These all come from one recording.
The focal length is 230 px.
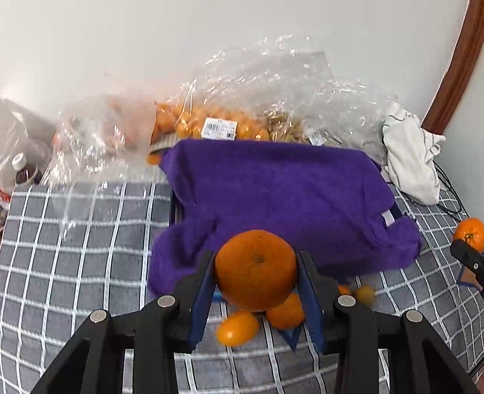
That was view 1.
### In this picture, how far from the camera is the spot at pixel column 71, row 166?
around 26.9 centimeters

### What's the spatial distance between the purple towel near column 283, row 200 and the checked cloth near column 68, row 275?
around 30.2 centimeters

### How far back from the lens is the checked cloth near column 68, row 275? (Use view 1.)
around 20.8 centimeters

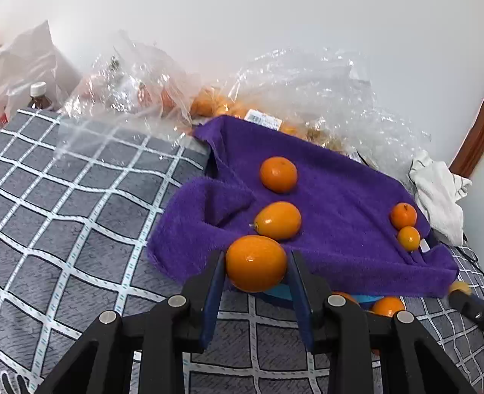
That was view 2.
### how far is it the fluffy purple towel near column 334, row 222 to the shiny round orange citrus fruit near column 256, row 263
around 17.6 centimeters

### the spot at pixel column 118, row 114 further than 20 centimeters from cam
yes

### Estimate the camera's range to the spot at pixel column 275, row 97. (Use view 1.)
around 42.3 centimeters

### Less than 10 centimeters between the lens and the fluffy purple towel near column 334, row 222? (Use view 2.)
no

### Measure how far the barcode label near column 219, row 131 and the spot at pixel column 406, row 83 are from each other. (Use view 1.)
around 51.9 centimeters

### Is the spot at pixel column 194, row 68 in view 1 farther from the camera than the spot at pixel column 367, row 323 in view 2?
yes

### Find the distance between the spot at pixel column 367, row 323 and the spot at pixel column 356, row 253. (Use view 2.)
around 18.2 centimeters

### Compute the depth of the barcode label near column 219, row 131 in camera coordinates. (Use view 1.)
around 39.1 centimeters

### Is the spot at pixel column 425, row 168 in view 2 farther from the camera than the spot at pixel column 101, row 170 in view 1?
yes

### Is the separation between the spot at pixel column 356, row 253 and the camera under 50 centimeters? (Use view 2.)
yes

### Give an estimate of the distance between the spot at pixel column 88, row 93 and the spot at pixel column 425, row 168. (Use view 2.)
around 62.5 centimeters

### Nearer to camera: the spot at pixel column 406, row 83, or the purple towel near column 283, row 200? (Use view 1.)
the purple towel near column 283, row 200

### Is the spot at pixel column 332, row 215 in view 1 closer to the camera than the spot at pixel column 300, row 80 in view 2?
yes

